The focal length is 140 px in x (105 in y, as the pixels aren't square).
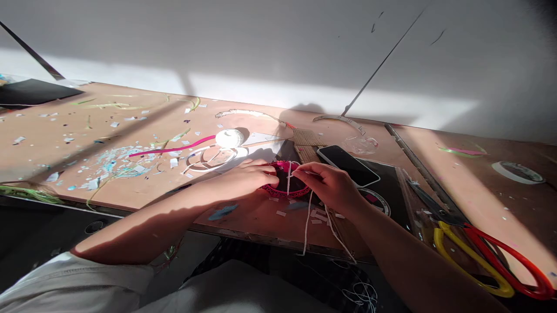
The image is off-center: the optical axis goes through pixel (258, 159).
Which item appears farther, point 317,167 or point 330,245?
point 330,245

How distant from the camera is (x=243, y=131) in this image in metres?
0.44

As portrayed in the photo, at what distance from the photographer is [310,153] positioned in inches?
15.01

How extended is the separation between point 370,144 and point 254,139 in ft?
1.15

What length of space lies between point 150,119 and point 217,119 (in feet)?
0.71

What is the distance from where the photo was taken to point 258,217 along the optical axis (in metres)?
0.26

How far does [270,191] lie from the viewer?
0.27 m

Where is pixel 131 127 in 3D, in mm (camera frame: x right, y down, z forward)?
(-392, -129, 425)

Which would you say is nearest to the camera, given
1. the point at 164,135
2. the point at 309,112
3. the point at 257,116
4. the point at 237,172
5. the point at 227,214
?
the point at 237,172

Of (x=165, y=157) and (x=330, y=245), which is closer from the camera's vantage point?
(x=330, y=245)

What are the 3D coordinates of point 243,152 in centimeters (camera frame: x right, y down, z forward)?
(-3.9, -2.2, 36.1)

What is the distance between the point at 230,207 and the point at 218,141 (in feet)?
0.69

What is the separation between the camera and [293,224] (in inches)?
9.90

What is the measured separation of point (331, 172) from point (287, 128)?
1.060ft

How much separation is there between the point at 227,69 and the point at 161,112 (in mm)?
301

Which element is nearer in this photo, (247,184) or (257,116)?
(247,184)

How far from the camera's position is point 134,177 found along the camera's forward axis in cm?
30.4

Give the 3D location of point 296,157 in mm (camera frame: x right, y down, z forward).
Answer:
(100, -3, 363)

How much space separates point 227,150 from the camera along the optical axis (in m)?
0.37

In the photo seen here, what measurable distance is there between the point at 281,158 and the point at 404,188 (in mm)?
301

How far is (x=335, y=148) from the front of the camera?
38.7 cm

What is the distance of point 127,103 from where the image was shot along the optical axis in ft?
1.68

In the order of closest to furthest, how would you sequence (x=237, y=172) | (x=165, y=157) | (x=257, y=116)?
(x=237, y=172)
(x=165, y=157)
(x=257, y=116)
